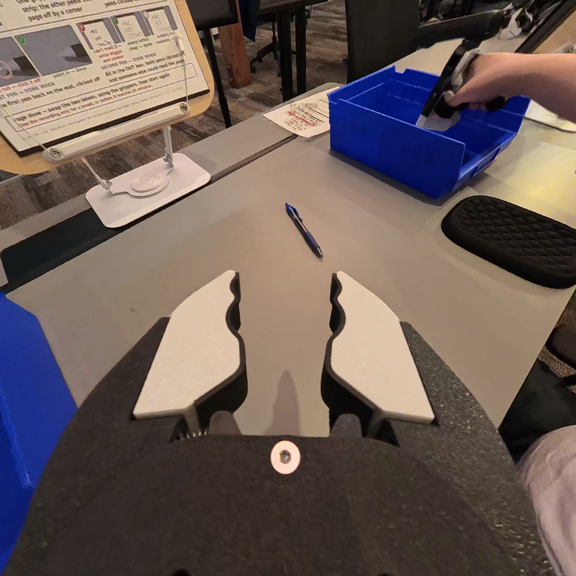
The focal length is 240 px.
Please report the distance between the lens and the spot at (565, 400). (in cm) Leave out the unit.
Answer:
36.3
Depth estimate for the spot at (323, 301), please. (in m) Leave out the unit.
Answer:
0.337
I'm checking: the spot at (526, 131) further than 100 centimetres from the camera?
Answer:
No.
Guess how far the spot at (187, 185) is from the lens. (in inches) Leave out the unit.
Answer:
19.7
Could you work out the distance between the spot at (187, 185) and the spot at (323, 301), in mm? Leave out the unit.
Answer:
382
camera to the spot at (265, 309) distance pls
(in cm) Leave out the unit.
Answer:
33.4
